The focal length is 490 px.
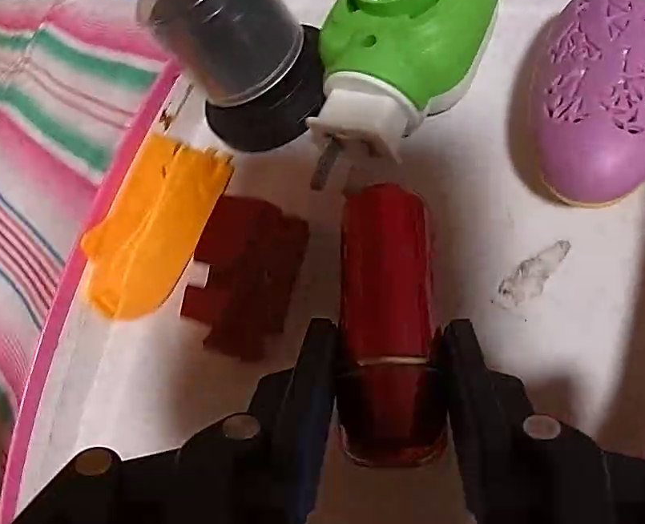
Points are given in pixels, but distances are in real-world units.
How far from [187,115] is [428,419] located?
151mm

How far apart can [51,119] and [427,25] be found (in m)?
0.24

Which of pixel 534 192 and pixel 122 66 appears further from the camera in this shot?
pixel 122 66

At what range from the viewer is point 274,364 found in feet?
0.50

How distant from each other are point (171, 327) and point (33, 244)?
11.9 centimetres

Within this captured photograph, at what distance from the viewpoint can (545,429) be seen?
76 mm

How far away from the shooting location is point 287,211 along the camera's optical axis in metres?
0.17

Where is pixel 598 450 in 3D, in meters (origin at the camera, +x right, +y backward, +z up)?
(0.044, -0.068, -0.033)

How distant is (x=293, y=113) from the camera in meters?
0.17

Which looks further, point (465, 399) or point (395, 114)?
point (395, 114)

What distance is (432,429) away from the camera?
0.11 m

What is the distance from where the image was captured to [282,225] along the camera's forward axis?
14.6 cm

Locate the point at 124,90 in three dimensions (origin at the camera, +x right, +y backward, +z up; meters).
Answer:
(-0.108, -0.236, 0.087)

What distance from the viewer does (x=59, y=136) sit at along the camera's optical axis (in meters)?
0.25

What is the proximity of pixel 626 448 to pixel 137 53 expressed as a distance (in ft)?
0.92

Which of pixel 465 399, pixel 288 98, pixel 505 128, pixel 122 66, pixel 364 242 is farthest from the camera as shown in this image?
pixel 122 66

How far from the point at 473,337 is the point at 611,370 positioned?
0.140 feet

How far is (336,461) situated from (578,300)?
82mm

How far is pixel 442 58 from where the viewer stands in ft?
0.43

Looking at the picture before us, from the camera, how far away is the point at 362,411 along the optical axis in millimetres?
109

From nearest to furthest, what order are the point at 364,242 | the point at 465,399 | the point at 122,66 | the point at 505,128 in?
the point at 465,399 → the point at 364,242 → the point at 505,128 → the point at 122,66

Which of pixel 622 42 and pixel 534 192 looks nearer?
pixel 622 42

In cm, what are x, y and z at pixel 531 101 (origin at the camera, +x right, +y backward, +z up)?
(5.8, -12.3, 4.4)
